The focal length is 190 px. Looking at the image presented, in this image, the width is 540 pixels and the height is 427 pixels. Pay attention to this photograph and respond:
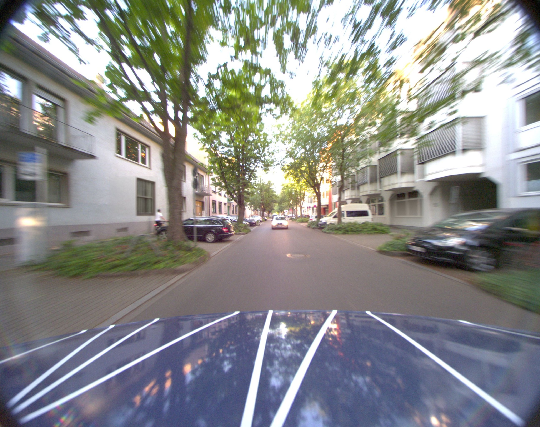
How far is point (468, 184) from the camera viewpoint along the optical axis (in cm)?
1250

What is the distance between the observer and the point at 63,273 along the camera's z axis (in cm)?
475

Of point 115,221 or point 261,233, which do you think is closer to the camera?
point 115,221

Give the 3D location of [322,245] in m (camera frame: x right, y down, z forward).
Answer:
(2.73, 1.57, 10.13)

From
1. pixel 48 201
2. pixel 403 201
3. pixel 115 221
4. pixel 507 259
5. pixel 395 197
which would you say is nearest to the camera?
pixel 507 259

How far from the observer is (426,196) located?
1345 centimetres

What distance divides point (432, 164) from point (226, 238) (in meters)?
13.1

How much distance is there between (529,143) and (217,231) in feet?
48.2

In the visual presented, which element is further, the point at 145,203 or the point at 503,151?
the point at 145,203

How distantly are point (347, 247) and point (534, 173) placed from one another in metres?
8.65

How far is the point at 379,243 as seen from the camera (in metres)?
10.3

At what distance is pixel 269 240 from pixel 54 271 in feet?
29.6

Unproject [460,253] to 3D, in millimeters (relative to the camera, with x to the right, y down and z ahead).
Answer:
(4832, 968, 4844)

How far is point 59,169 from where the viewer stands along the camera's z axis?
809 centimetres

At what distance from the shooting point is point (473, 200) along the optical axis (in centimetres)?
1235

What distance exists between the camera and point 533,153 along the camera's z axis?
784cm

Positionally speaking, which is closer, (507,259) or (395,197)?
(507,259)

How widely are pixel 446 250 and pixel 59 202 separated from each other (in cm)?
1457

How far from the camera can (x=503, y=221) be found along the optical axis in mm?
4955

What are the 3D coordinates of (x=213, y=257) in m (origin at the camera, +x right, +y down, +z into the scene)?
(-2.32, 1.68, 7.66)

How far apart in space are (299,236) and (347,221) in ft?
19.7

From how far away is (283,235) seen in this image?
48.4 ft

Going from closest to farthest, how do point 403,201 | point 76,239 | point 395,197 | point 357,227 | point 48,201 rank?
point 48,201, point 76,239, point 357,227, point 403,201, point 395,197
